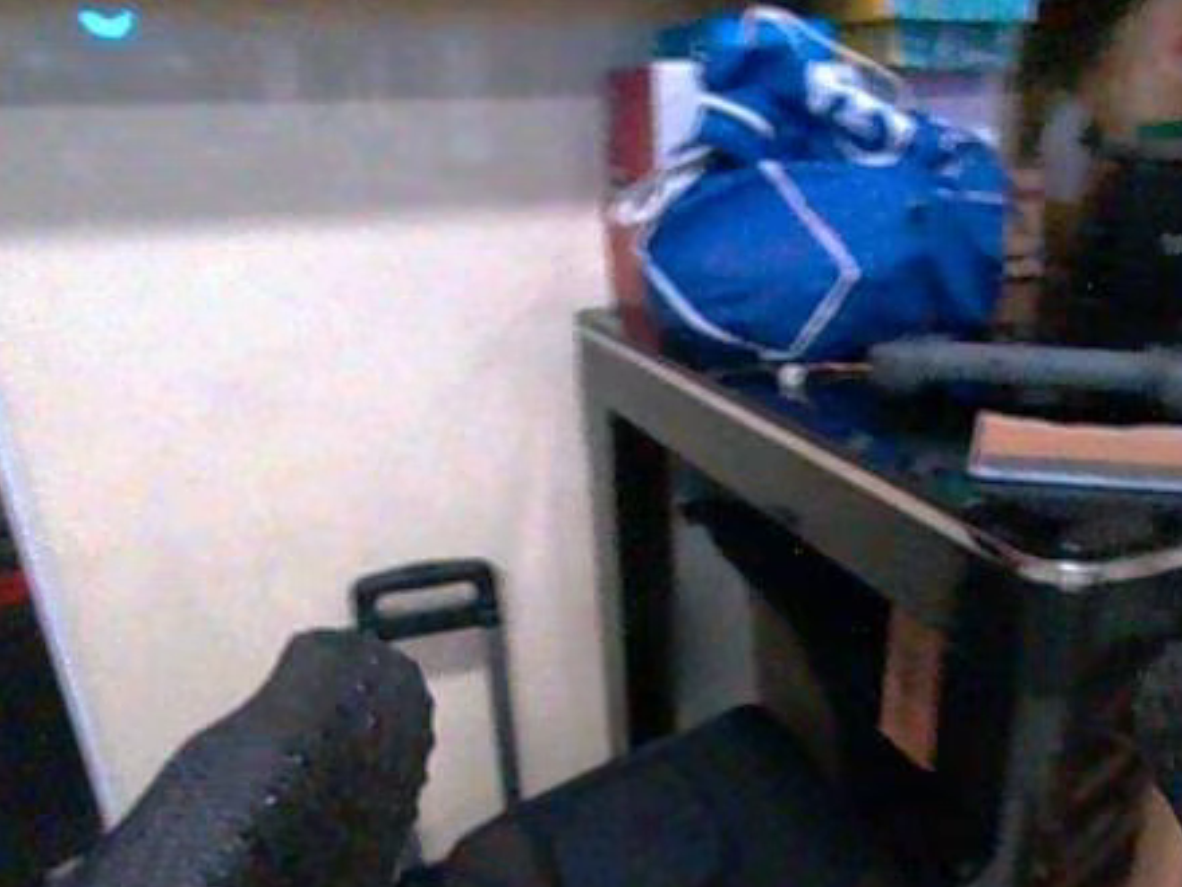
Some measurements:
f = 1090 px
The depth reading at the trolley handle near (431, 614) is forty inches.
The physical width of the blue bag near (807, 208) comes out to eleven inches.
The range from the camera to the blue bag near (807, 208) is twenty-nine inches.
